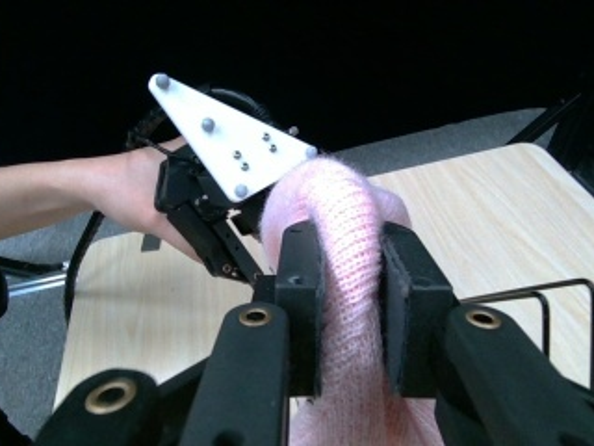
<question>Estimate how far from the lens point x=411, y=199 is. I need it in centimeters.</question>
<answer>Maybe 48.8 centimeters.</answer>
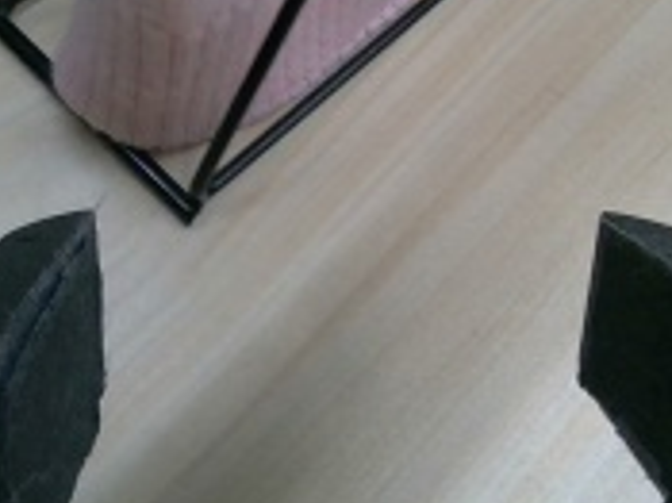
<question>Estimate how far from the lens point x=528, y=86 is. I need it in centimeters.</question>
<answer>Maybe 19.5 centimeters.</answer>
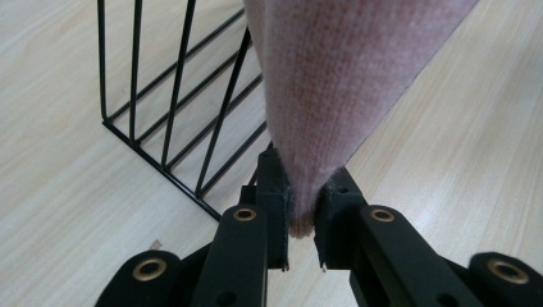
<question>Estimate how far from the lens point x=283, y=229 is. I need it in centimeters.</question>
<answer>Maybe 8.2 centimeters.</answer>
